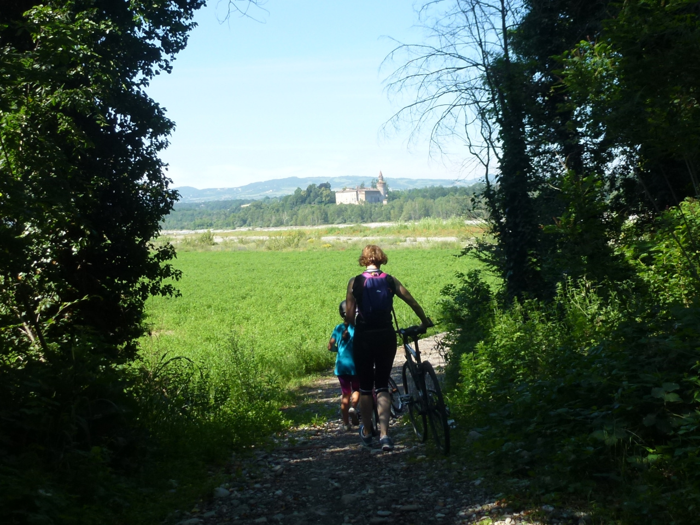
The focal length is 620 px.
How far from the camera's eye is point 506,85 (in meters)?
10.7

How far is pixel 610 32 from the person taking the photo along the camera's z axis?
6113 millimetres

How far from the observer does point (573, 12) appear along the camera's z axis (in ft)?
38.6

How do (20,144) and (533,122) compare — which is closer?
(20,144)

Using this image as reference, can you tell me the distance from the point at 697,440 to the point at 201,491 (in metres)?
3.42

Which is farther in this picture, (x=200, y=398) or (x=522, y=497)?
(x=200, y=398)

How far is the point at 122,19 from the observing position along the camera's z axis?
8797 mm

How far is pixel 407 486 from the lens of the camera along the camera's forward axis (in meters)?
4.64

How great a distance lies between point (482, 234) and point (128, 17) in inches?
296

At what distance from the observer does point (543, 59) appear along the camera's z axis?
39.8 ft

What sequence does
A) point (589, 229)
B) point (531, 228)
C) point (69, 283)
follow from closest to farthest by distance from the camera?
point (589, 229) → point (69, 283) → point (531, 228)

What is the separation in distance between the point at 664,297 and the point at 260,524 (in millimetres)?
4878

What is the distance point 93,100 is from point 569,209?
5850 mm

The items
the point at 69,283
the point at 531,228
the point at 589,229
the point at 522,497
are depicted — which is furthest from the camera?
the point at 531,228

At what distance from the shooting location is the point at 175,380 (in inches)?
295

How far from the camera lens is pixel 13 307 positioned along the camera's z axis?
7.14 m

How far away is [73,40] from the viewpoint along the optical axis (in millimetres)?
5723

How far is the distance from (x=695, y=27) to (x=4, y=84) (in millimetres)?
6022

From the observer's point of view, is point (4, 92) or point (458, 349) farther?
point (458, 349)

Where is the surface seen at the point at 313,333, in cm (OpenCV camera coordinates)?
(-103, 199, 1736)

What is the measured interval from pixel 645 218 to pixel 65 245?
31.5 ft

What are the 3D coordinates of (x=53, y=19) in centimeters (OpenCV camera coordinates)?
(-297, -244, 626)

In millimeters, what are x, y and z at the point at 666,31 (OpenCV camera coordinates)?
(2867, -2090, 5641)
